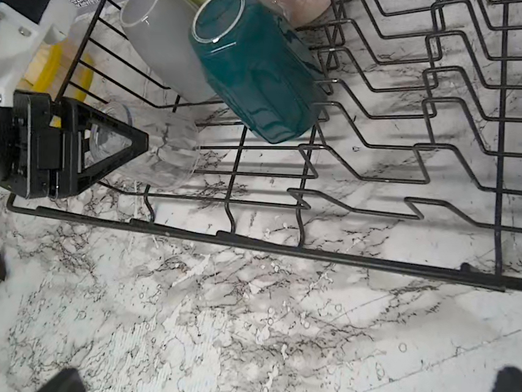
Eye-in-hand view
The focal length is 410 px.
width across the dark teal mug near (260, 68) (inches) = 2.9
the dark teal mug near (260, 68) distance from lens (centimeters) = 29.0
